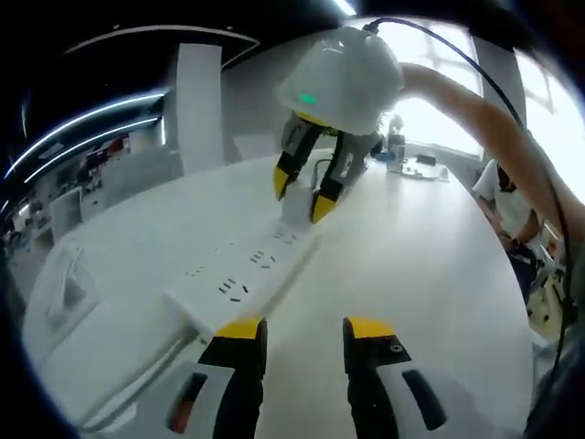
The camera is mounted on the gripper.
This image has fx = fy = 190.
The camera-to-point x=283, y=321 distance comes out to 5.7 in.
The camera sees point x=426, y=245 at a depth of 9.5 in.
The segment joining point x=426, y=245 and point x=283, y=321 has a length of 8.9 in.
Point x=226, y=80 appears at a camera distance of 103.4 in.
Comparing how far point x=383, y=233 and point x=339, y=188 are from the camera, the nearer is point x=339, y=188.
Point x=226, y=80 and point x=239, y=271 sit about 154.0 in from each other.
